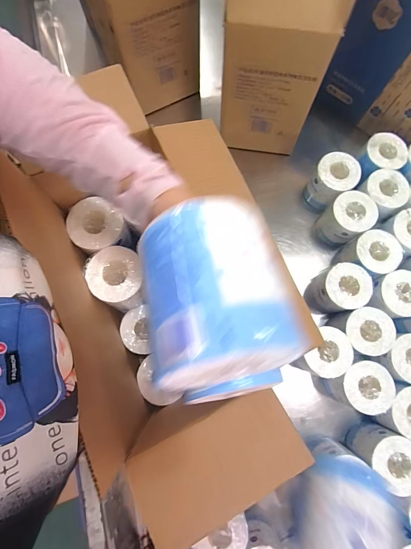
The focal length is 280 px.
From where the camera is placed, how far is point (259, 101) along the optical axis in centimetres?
63.7

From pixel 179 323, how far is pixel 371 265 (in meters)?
0.589

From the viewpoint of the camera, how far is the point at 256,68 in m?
0.557

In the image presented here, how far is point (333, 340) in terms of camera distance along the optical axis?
0.576 meters

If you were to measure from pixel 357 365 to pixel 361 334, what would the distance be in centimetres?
6.2

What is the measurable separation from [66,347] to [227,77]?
61.1 cm

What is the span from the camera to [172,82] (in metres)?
0.777

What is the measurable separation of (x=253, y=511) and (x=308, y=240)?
0.638 m

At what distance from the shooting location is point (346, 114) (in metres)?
0.801

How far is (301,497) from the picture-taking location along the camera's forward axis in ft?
1.109

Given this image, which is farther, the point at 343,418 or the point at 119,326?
the point at 343,418

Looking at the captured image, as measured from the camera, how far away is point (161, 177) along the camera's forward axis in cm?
26.5

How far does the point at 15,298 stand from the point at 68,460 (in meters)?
0.127

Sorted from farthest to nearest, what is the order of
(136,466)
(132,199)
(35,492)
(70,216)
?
(70,216) → (136,466) → (132,199) → (35,492)

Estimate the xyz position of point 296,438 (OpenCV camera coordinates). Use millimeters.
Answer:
(105, 188, 327)

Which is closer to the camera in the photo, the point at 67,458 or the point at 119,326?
the point at 67,458

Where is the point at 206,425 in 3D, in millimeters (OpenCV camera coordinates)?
(1, 179, 337)

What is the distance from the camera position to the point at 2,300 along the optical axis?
7.97 inches

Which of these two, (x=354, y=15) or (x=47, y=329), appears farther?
(x=354, y=15)

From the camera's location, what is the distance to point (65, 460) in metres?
0.210

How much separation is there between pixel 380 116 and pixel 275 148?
28.1 centimetres

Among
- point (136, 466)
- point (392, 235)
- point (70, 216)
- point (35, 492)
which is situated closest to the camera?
point (35, 492)

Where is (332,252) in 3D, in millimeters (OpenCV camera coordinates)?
(330, -57, 739)
